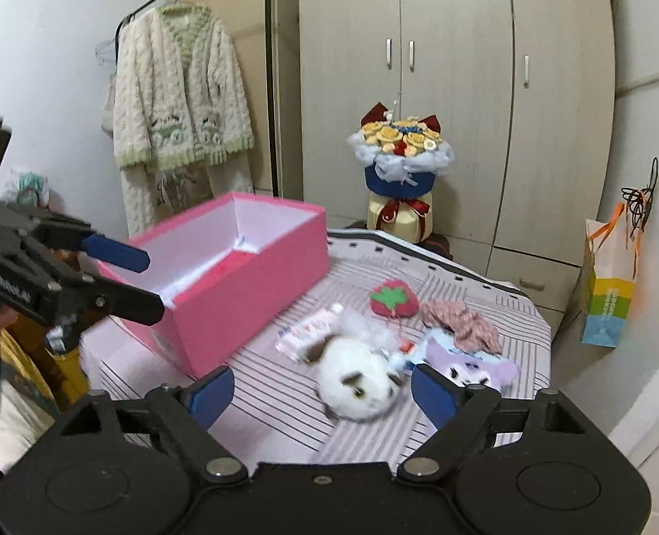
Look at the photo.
distance from camera to the colourful gift bag = 53.1 centimetres
depth order the flower bouquet vs the spot at pixel (498, 376) - farther = The flower bouquet
the spot at pixel (426, 214) camera range = 91.9 centimetres
the spot at pixel (314, 413) → the spot at pixel (151, 211) length = 110.1 centimetres
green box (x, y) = Green box not found
the strawberry plush distance to camera = 44.6 centimetres
pink box position in the image = (249, 289)
